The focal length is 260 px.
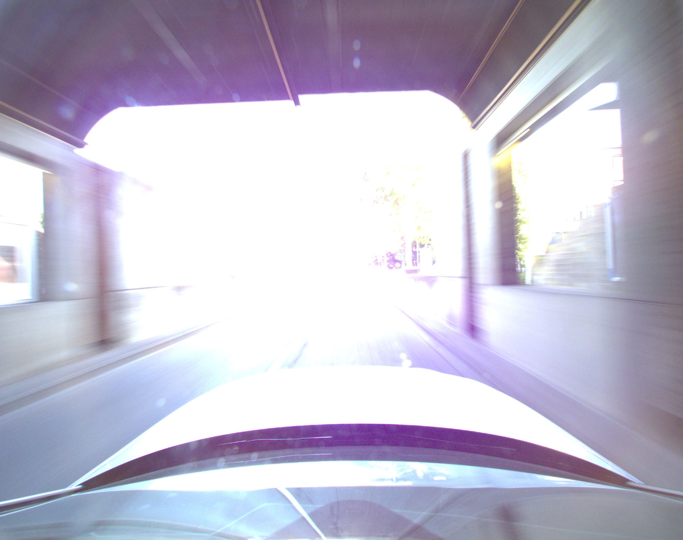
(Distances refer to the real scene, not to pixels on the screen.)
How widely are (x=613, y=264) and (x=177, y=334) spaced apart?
8.12 meters

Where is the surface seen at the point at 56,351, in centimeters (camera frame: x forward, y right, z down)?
(423, -480, 135)

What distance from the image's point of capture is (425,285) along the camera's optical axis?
790 cm

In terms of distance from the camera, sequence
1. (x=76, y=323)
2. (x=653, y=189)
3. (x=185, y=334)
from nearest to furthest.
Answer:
(x=653, y=189) < (x=76, y=323) < (x=185, y=334)

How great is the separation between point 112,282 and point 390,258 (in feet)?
162

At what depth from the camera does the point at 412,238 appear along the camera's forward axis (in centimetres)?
2397

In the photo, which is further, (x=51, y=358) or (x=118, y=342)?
(x=118, y=342)

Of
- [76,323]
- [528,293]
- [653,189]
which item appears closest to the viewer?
[653,189]

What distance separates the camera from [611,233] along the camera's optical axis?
2.23 metres

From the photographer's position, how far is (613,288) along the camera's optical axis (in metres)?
2.24

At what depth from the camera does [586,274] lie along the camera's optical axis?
2483 millimetres

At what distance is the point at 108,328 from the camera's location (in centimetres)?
532

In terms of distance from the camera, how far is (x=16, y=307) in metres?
3.84

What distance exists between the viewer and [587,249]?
246cm

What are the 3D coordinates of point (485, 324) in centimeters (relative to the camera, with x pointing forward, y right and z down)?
(442, 242, 96)

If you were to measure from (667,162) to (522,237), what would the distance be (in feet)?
8.36

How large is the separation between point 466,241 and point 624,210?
3.16 metres

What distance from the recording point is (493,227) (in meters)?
4.23

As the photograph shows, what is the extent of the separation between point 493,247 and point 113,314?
757 centimetres

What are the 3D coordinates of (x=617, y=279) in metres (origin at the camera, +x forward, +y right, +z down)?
(2.21, 2.34, 0.09)

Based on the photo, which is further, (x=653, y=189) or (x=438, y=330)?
(x=438, y=330)

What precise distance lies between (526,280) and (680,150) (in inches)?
105

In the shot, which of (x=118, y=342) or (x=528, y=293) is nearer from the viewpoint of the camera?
(x=528, y=293)
